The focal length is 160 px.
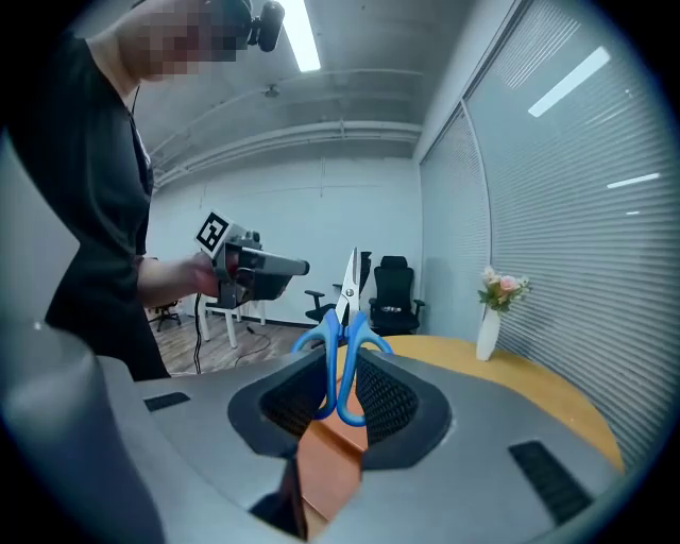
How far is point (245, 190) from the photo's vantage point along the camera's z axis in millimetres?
2309

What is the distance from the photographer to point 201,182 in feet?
7.860

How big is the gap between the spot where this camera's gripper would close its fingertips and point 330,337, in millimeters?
7

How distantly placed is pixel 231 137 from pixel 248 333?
9.456 ft

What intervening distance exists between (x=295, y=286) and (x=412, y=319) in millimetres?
1660

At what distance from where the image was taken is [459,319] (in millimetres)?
1055

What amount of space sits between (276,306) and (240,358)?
103.8 centimetres

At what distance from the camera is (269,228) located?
231.8 cm

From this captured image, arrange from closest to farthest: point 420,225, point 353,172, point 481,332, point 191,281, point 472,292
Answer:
point 191,281
point 481,332
point 472,292
point 420,225
point 353,172

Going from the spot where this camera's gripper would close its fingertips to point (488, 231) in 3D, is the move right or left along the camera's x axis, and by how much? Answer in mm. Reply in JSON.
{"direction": "right", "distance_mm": 915}

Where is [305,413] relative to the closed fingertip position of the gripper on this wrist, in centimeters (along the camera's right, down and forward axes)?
(-1.2, 2.6, -3.6)

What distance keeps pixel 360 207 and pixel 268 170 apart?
1.646m

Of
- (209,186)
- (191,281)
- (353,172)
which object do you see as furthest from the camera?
(209,186)

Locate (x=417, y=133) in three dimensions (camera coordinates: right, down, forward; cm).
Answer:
(97.8, -176.1, 155.6)

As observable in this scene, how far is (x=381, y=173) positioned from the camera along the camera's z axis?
2057 mm

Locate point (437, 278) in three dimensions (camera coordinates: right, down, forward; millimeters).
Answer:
(979, 77, 1478)

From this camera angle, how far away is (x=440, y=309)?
4.507 ft

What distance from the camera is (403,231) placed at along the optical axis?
2.088 m

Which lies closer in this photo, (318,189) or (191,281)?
(191,281)

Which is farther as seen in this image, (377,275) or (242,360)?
(377,275)

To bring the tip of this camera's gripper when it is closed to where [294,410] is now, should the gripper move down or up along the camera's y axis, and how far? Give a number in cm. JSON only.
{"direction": "down", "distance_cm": 2.0}

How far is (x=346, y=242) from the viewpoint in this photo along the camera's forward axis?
2.206 metres

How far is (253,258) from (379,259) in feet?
6.759

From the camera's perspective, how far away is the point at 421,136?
154.5cm

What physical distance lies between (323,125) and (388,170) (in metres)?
1.067

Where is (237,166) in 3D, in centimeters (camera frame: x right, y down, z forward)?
(-184.4, -188.6, 228.8)
